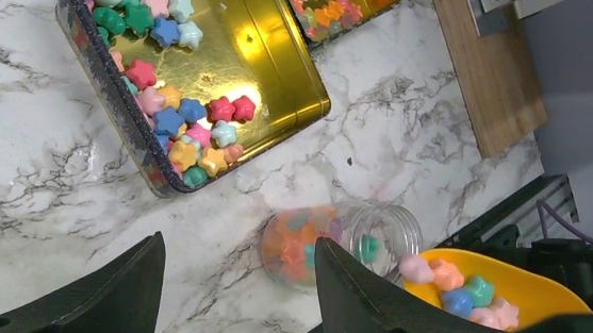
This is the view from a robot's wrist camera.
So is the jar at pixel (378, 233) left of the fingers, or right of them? Right
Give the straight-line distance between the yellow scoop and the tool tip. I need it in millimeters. 253mm
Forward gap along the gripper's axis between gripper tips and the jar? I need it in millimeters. 85mm
